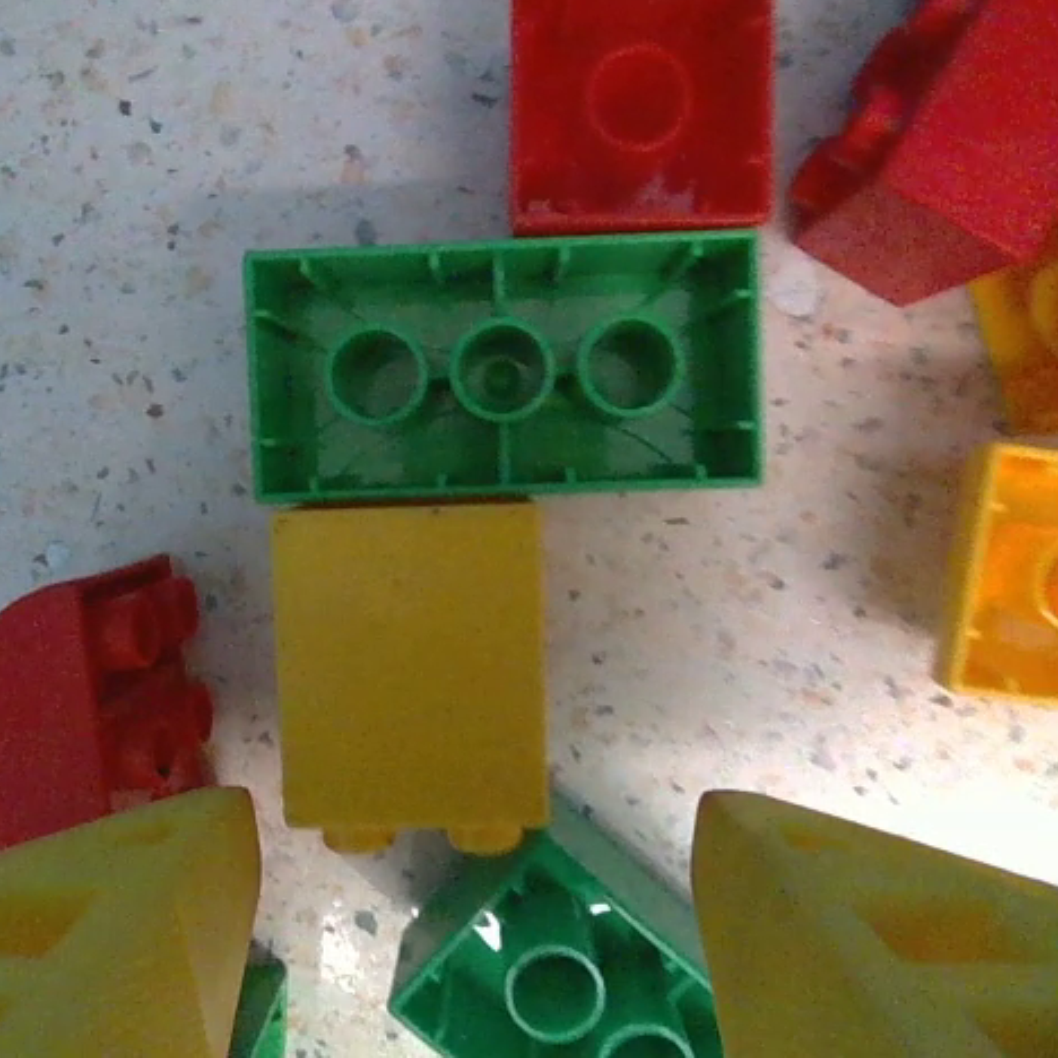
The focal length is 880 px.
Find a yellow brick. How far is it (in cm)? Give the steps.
Location: (410, 672)
Endpoints: (405, 508), (416, 828)
Span in pixels = √((416 - 405)² + (828 - 508)²) = 320 px
True span ≈ 3.8 cm
Distance from the camera = focal length × true span / span in pixels = 880 × 3.8 / 320 = 10.4 cm
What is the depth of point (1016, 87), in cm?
9.5
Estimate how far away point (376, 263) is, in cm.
11.1
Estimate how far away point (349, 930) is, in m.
0.14
